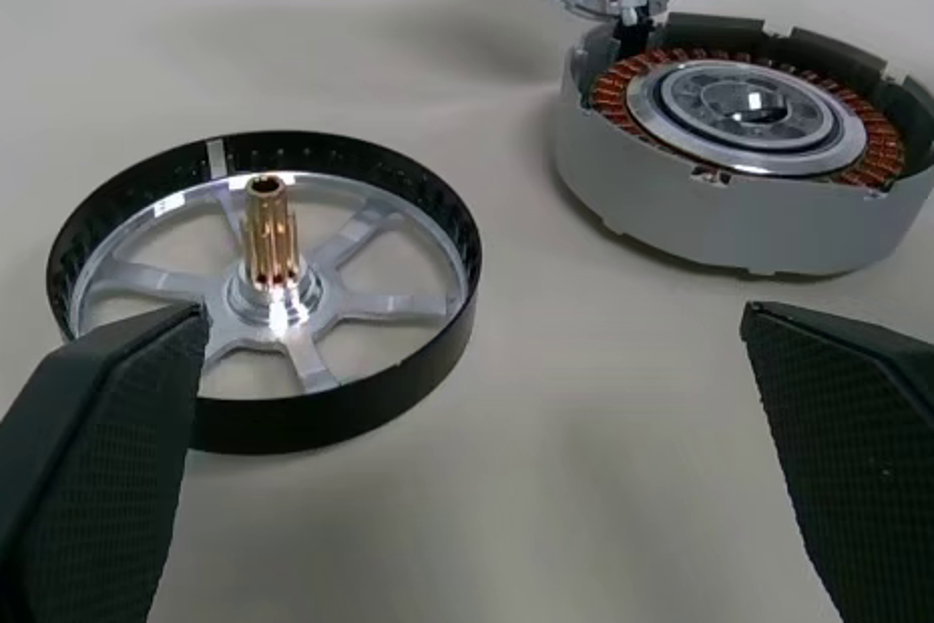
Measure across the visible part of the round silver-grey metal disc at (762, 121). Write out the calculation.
True span ~ 5.8 cm
Edge pixels: (627, 88), (865, 147)
Span in pixels = sqrt((865 - 627)**2 + (147 - 88)**2) = 245 px
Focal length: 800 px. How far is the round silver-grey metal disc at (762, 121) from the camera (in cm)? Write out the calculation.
Depth = focal length * true span / span in pixels = 800 * 5.8 / 245 = 18.9 cm
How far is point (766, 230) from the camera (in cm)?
17.0
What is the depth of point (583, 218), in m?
0.201
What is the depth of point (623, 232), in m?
0.188
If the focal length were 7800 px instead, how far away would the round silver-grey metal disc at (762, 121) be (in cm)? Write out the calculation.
Depth = focal length * true span / span in pixels = 7800 * 5.8 / 245 = 184.7 cm
